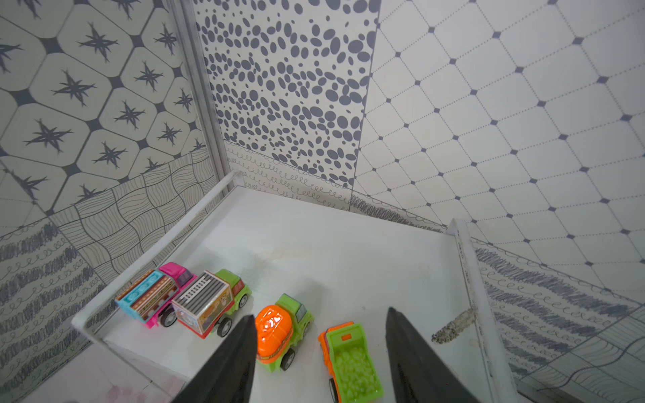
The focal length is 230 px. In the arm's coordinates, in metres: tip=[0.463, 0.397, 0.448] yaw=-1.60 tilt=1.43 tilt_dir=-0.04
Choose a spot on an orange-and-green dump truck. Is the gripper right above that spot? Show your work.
Orange-and-green dump truck: pixel (349, 359)
Going straight down, the gripper lands: below the picture
Offset right in the picture ≈ 0.022 m
Offset up in the picture ≈ 0.014 m
Picture right, in the arm's axes = (cos(yaw), sin(yaw)) = (cos(-1.60), sin(-1.60)) = (-0.029, -1.000)
Picture up, in the arm's axes = (-sin(yaw), cos(yaw)) = (1.000, -0.029)
Move = offset right × picture right + offset up × picture up = 0.022 × (-0.029, -1.000) + 0.014 × (1.000, -0.029) = (0.013, -0.022) m
New position = tip + move = (0.463, 0.397) + (0.013, -0.022) = (0.476, 0.375) m
Distance to move = √(0.013² + (-0.022)²) = 0.026 m
Lined up (within 0.02 m)? 0.026 ≥ 0.02, so no
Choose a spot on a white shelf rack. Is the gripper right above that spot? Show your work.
White shelf rack: pixel (332, 251)
Going straight down, the gripper lands: below the picture
Offset right in the picture ≈ 0.017 m
Offset up in the picture ≈ 0.118 m
Picture right, in the arm's axes = (cos(yaw), sin(yaw)) = (cos(-1.60), sin(-1.60)) = (-0.029, -1.000)
Picture up, in the arm's axes = (-sin(yaw), cos(yaw)) = (1.000, -0.029)
Move = offset right × picture right + offset up × picture up = 0.017 × (-0.029, -1.000) + 0.118 × (1.000, -0.029) = (0.118, -0.020) m
New position = tip + move = (0.463, 0.397) + (0.118, -0.020) = (0.581, 0.377) m
Distance to move = √(0.118² + (-0.020)²) = 0.120 m
Lined up (within 0.02 m)? 0.120 ≥ 0.02, so no
